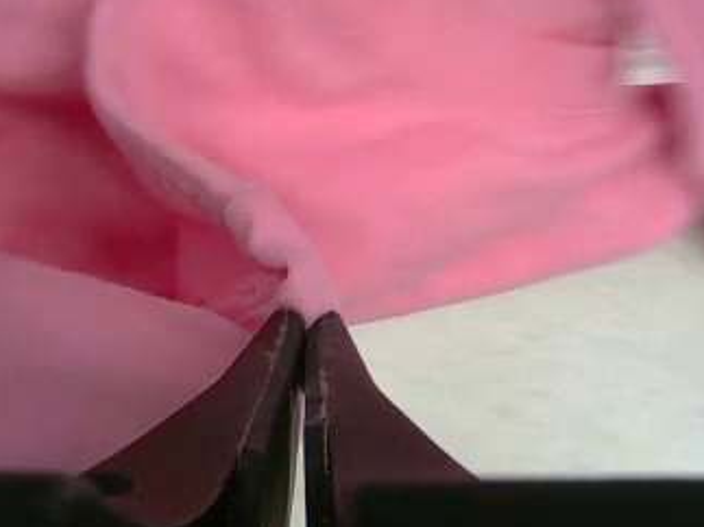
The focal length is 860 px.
The point at [118, 35] appears at a camera distance of 19 cm.
From the lens, the point at [266, 88] is about 20 cm away.
The point at [140, 375] appears at a camera distance of 21 cm.
In this image, the depth of the point at [107, 160] is roughly 22 cm.
The point at [343, 242] lies at roughly 21 cm from the camera.
The point at [120, 240] sits 22 cm from the camera.
The range from the camera to the point at [513, 51] is 23 cm.
